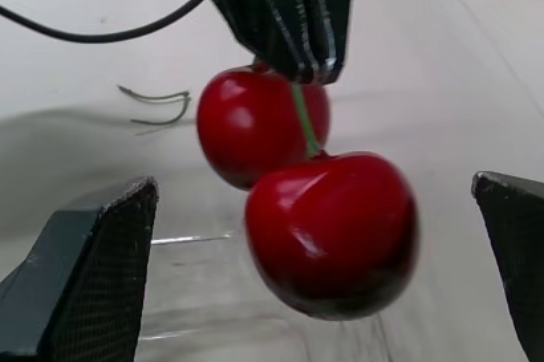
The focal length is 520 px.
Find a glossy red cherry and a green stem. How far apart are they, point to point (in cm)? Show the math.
Glossy red cherry: pixel (331, 222), depth ≈ 8.0 cm
Green stem: pixel (313, 146), depth ≈ 10.9 cm
Difference across the image ≈ 1.2 cm
Depth difference = 10.9 − 8.0 = 2.9 cm
Total distance = √(difference across the image² + depth difference²) = √(1.2² + 2.9²) = 3.1 cm
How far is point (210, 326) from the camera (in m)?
0.264
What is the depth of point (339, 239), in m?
0.080
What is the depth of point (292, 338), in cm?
26.0
